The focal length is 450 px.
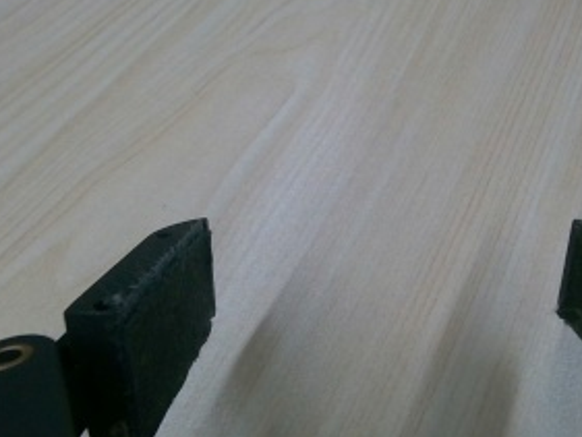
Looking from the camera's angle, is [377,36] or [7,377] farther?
[377,36]

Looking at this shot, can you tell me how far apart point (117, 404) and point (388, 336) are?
0.07 m

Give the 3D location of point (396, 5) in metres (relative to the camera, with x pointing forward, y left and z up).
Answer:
(0.177, -0.043, 0.087)

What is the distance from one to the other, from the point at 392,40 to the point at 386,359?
11.9cm

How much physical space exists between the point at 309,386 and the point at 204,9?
15.1cm

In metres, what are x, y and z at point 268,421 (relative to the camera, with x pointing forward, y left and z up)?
(0.109, 0.005, -0.049)

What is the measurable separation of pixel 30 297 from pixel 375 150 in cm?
10.8

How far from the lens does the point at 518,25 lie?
0.17 meters

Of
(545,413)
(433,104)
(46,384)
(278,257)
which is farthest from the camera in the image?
(433,104)

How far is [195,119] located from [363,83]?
60 millimetres

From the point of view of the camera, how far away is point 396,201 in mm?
134

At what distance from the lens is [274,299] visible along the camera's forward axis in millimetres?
123

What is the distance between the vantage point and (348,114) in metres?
0.15

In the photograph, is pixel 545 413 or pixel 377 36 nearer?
pixel 545 413

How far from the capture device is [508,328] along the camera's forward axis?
11.2cm

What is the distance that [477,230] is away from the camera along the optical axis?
0.415ft

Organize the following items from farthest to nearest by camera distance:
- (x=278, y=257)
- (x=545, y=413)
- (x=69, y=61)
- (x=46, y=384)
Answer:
(x=69, y=61) → (x=278, y=257) → (x=545, y=413) → (x=46, y=384)

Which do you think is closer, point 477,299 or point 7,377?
point 7,377

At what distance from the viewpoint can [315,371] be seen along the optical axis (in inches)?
4.46

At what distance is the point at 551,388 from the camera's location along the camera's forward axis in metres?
0.10

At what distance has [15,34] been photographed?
187 mm

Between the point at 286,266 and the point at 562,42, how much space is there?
0.449 ft

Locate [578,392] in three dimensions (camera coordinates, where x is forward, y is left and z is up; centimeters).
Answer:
(10.3, -7.1, -4.3)
